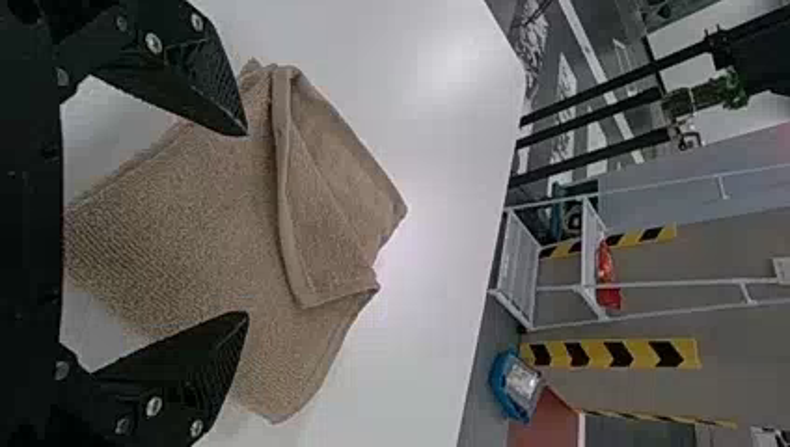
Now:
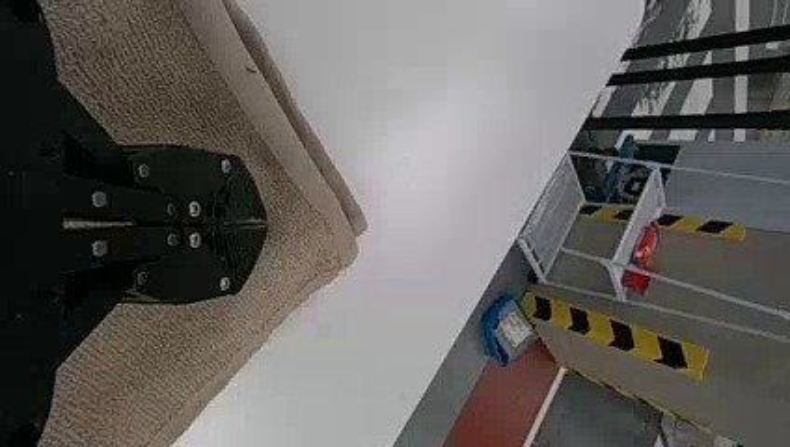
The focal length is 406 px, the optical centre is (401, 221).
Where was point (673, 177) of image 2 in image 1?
[602, 204]
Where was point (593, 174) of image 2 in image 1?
[539, 223]
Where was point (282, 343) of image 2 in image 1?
[373, 312]
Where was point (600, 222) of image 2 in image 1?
[559, 259]
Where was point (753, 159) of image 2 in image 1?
[655, 170]
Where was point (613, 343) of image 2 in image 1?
[614, 363]
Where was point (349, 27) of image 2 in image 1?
[361, 105]
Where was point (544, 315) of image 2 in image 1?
[545, 361]
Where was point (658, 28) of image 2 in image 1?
[542, 99]
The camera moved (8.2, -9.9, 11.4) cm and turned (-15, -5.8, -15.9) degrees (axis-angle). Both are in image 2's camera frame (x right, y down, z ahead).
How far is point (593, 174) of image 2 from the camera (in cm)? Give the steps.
Match in image 1: (539, 223)
Lens distortion: small
Without the rotation = (539, 223) rotated by (15, 5.8, 15.9) degrees = (599, 160)
Shift in y = 160 - 174 = -14 px
Pixels from centre = 160 - 221 = -61 px
Depth = (focal length × move down - pixels from centre × move ahead) / shift = (406 × (-9.9) - (-61) × 11.4) / (-14) = (-4019.4 - (-695.4)) / (-14) = -3324 / (-14) = 237.4 cm
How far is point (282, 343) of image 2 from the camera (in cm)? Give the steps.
Match in image 1: (373, 312)
Lens distortion: small
Without the rotation = (373, 312) rotated by (15, 5.8, 15.9) degrees = (405, 200)
Shift in y = 200 - 343 = -143 px
Pixels from centre = 200 - 221 = -21 px
Depth = (focal length × move down - pixels from centre × move ahead) / shift = (406 × (-9.9) - (-21) × 11.4) / (-143) = (-4019.4 - (-239.4)) / (-143) = -3780 / (-143) = 26.4 cm
